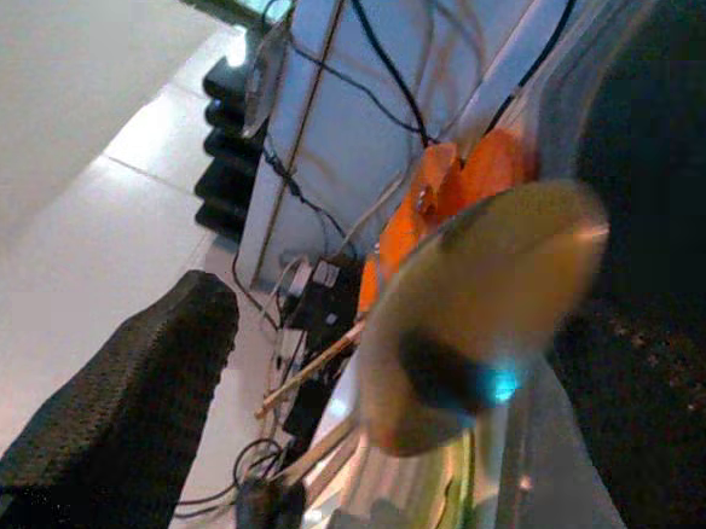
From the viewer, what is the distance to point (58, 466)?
53 mm

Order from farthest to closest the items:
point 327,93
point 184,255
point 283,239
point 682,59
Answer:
1. point 184,255
2. point 283,239
3. point 327,93
4. point 682,59

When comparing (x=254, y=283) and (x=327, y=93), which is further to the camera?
(x=254, y=283)

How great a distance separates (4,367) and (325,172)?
58.3 cm

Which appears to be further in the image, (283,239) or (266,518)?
(283,239)

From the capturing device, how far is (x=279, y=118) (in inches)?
21.87

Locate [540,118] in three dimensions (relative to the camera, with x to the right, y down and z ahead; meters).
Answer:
(0.147, -0.114, 0.377)

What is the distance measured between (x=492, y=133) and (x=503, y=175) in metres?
0.069

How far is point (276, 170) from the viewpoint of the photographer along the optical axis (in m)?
0.584

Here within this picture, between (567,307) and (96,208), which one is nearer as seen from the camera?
(567,307)

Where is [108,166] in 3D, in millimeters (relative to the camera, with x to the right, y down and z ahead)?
(-471, -189, 936)

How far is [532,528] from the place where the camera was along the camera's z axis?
0.635 feet

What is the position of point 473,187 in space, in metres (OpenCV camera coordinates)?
(0.095, -0.061, 0.384)

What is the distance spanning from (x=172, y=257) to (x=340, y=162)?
44.3 centimetres

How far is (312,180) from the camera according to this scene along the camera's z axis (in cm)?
63.5

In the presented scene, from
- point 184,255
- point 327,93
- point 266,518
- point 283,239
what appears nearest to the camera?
point 266,518

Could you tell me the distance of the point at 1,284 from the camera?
0.798 meters

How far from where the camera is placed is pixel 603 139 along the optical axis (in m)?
0.308

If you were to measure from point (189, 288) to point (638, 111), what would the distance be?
1.054 ft

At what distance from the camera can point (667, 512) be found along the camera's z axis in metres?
0.063

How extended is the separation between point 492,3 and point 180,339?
43.1 cm

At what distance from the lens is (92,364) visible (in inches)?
2.67

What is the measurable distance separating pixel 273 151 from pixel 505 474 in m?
0.464
